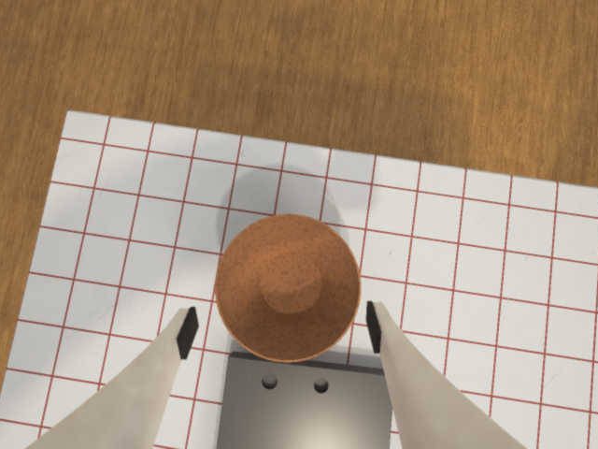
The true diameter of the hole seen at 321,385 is 0.01 m.
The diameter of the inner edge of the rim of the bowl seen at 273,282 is 0.09 m.
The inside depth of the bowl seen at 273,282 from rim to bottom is 0.04 m.
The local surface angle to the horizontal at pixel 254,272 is 55°.
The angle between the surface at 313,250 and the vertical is 34°.
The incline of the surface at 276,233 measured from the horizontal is 61°.
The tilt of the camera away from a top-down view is 7°.
